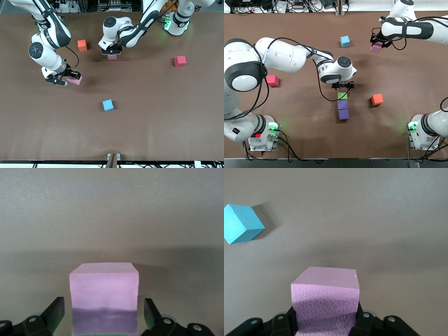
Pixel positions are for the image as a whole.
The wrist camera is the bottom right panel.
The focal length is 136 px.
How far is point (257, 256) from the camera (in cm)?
34.4
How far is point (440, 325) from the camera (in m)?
0.30
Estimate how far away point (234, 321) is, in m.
0.41
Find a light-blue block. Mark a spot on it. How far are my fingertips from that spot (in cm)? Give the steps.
Where the fingertips would meet: at (327, 301), depth ≈ 16.4 cm
Light-blue block: at (241, 223), depth ≈ 27.0 cm
Forward = object depth − fingertip depth = 27.0 − 16.4 = 10.6 cm
Right of the fingertips ≈ -18.1 cm
Down from the fingertips ≈ -11.8 cm
Total distance = √(forward² + right² + down²) = √(10.6² + (-18.1)² + (-11.8)²) = 24.1 cm
